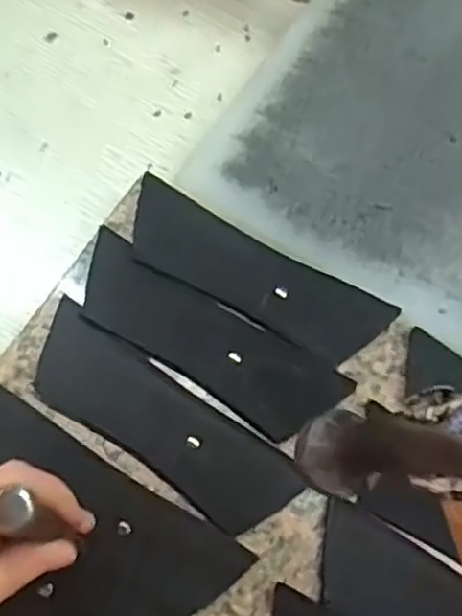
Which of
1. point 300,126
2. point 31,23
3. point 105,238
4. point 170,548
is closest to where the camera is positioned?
point 170,548

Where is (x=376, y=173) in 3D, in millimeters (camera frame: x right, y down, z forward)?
(92, -85, 453)

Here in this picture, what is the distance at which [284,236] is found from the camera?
1.401 feet

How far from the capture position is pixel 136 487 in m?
0.363

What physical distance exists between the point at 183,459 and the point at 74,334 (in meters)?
0.092

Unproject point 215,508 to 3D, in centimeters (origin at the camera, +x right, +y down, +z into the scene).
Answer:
(-0.8, 10.5, 36.3)

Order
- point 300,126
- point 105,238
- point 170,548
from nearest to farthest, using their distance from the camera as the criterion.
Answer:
point 170,548 → point 105,238 → point 300,126

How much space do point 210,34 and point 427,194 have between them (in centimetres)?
20.6

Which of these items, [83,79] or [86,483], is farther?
[83,79]

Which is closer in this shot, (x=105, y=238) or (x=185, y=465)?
(x=185, y=465)

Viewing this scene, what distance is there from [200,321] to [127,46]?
235 mm

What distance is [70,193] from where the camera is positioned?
0.463 m

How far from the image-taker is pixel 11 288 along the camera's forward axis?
429 mm

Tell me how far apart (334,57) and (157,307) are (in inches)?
8.69

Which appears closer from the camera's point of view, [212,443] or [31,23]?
[212,443]

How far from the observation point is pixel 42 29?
0.508 m

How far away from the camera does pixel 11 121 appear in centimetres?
47.4

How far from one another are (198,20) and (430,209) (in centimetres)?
22.9

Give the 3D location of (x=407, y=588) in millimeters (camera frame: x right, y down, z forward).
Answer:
(91, 144, 356)

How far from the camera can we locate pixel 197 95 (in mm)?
506

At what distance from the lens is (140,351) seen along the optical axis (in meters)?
0.391

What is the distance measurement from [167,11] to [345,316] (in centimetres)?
28.1

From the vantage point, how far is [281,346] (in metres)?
0.403
